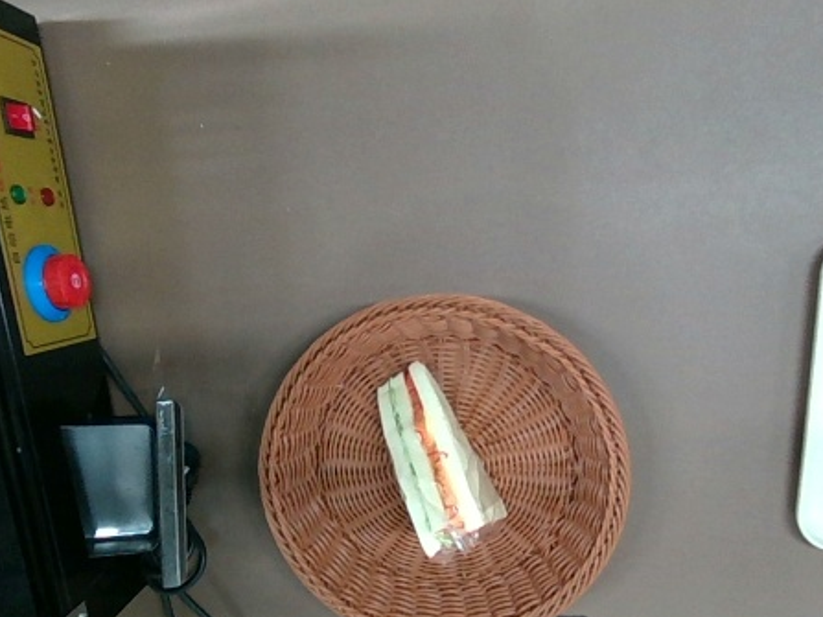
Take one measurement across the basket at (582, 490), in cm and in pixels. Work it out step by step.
Real size ~ 29.2 cm
Edges: (258, 471), (628, 471)
Size in the image = 628 - 258 = 370 px
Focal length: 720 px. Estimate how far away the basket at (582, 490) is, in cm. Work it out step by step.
Distance = focal length * real size / size in the image = 720 * 29.2 / 370 = 56.8 cm
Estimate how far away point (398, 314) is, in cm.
53.8
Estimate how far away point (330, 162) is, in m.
0.571
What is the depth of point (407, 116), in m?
0.560
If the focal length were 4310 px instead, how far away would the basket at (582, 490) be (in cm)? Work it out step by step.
Distance = focal length * real size / size in the image = 4310 * 29.2 / 370 = 340.1 cm
